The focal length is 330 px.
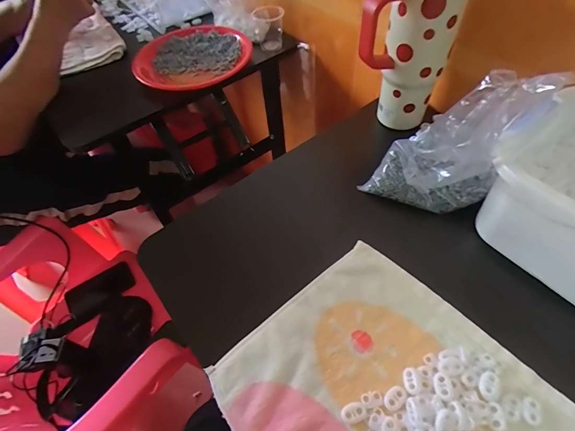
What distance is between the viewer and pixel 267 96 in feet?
2.591

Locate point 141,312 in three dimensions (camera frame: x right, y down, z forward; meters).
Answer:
(-0.375, 0.250, 0.845)

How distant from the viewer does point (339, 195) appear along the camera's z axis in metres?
0.519

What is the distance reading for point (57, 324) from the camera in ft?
2.789

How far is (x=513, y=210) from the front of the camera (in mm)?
325

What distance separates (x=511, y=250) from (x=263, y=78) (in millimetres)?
598

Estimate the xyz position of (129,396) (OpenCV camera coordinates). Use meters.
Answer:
(-0.265, 0.304, 0.553)

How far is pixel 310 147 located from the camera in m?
0.489

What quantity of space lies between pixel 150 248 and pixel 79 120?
0.371 m

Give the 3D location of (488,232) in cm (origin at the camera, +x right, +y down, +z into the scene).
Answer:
(22.7, 2.0, 37.3)

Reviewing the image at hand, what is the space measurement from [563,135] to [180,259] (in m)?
0.506

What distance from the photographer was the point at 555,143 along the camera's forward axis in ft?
1.254

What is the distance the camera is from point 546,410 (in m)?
0.282

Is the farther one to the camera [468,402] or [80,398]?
[80,398]

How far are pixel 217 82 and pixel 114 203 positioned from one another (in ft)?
1.485

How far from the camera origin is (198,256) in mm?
485

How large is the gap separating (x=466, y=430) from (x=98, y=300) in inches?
35.19

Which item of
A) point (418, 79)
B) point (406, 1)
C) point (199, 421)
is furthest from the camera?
point (199, 421)

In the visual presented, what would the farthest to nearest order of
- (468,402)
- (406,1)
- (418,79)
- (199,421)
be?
(199,421), (418,79), (406,1), (468,402)

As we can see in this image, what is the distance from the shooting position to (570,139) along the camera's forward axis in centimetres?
37.6

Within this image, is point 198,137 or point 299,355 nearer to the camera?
point 299,355

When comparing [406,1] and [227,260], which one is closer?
[406,1]

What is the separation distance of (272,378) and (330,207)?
28.1 cm
